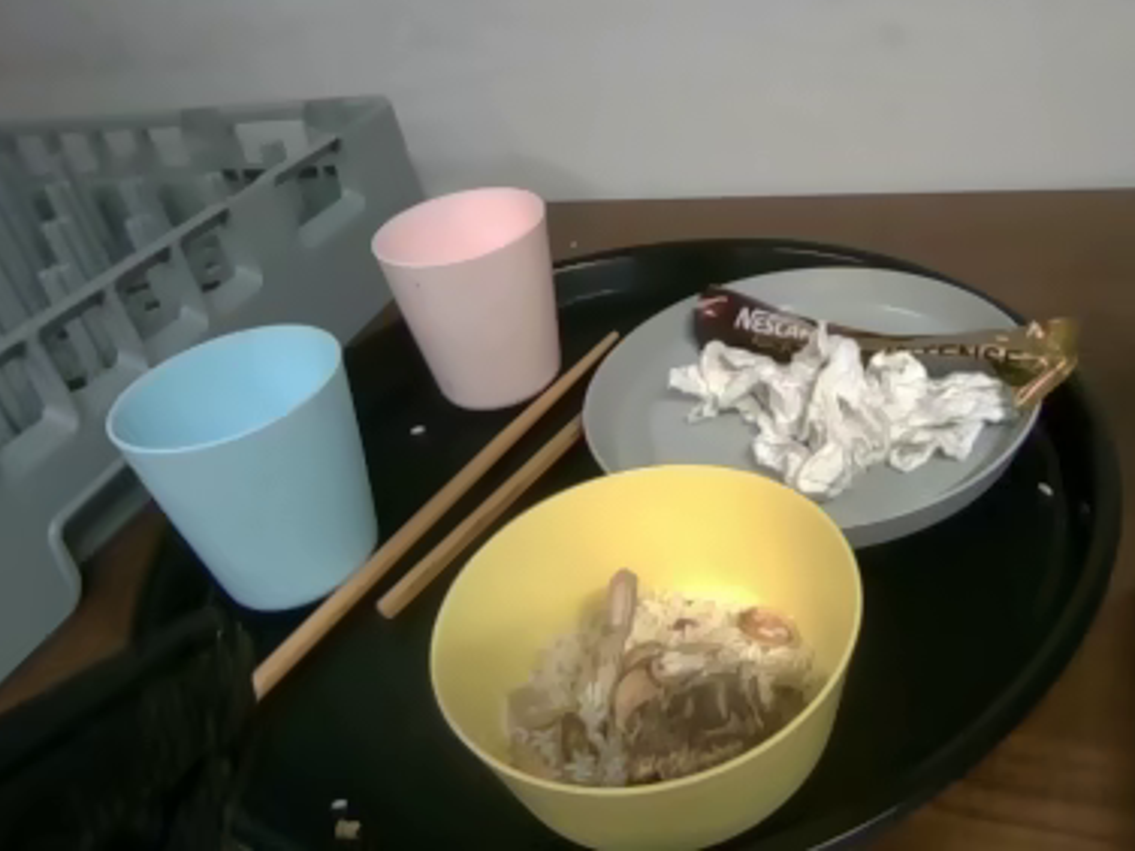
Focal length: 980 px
Suppose the light-blue cup gets flicked horizontally so it crosses the whole picture before leaving. Does it go right or left? -> right
Would the light-blue cup get closer to the centre if the camera's view shifted right? -> no
